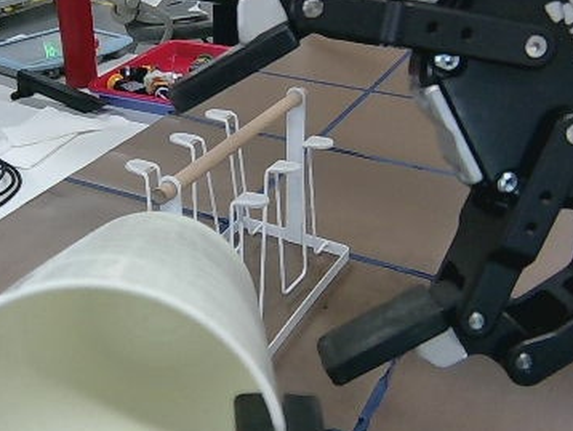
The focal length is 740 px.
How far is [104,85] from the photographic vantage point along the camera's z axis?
133.8cm

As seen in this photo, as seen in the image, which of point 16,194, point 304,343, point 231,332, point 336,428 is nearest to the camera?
point 231,332

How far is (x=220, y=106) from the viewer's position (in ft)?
3.74

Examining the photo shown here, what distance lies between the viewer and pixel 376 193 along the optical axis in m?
0.92

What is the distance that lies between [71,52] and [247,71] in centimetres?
127.3

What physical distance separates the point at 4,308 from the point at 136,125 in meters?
1.13

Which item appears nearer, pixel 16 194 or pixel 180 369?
pixel 180 369

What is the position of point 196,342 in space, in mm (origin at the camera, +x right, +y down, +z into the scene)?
(-27, 37, 219)

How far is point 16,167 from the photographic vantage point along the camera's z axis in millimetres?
1107

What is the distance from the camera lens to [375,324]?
0.23 meters

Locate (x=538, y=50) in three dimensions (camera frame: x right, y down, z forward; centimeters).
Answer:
(6.4, -4.2, 19.2)

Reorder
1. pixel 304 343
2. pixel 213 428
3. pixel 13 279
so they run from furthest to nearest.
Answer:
pixel 13 279, pixel 304 343, pixel 213 428

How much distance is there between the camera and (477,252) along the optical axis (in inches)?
8.29

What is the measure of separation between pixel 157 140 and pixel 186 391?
2.767ft

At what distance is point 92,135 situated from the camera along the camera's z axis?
3.999ft

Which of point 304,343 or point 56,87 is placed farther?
point 56,87

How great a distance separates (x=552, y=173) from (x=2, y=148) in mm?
1106

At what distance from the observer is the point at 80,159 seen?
1.14 meters

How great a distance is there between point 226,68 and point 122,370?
0.09 metres

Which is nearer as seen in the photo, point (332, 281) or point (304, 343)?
point (304, 343)

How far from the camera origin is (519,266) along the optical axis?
207 millimetres

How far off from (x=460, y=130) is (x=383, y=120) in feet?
3.06

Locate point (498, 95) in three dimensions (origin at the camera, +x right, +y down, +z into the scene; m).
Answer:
(0.055, -0.031, 0.196)
